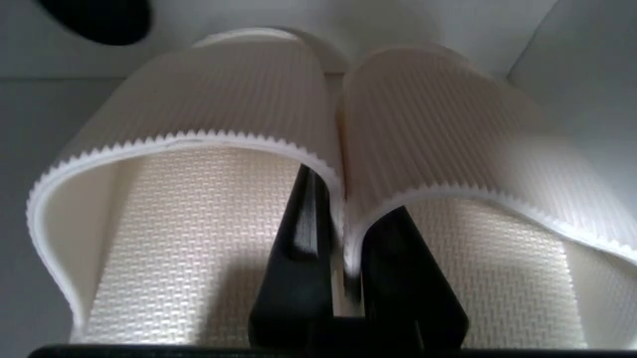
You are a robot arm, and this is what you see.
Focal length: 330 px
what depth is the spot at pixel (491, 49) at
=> 0.192 meters
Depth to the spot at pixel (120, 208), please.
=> 0.125 meters
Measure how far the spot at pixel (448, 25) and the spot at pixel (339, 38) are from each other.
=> 0.060 meters
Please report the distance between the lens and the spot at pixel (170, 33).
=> 0.185 meters
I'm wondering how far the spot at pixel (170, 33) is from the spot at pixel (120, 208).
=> 0.111 meters
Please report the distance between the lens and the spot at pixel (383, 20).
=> 0.177 meters
